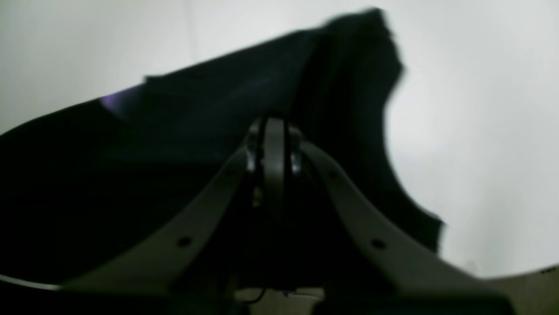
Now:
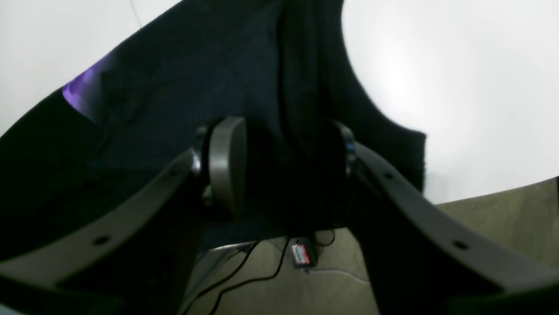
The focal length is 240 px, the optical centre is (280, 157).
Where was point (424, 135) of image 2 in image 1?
[442, 222]
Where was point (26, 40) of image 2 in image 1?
[70, 58]
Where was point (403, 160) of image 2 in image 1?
[419, 241]
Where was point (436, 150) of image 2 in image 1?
[449, 236]
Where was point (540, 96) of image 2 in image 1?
[544, 207]
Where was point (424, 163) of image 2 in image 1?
[437, 246]
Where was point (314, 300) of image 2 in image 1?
out of view
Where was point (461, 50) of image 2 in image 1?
[482, 156]
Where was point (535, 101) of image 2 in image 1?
[539, 210]
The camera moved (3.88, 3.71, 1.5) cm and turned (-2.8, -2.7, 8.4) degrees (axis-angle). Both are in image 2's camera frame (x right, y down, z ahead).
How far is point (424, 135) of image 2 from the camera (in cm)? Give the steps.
Same point in image 1: (442, 222)
Lens distortion: small
Corrected for the turn = (442, 222) rotated by (2.8, 2.7, -8.4) degrees = (465, 186)
Parallax in y = 186 - 135 = 51 px
Pixels from centre = 186 - 157 = 29 px
Depth = (focal length × move down - pixels from centre × move ahead) / parallax = (240 × 3.71 - 29 × 1.5) / 51 = (890.4 - 43.5) / 51 = 846.9 / 51 = 16.6 cm
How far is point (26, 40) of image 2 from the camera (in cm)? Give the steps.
Same point in image 1: (70, 58)
Lens distortion: too large to triangulate
Depth ≈ 24.9 cm
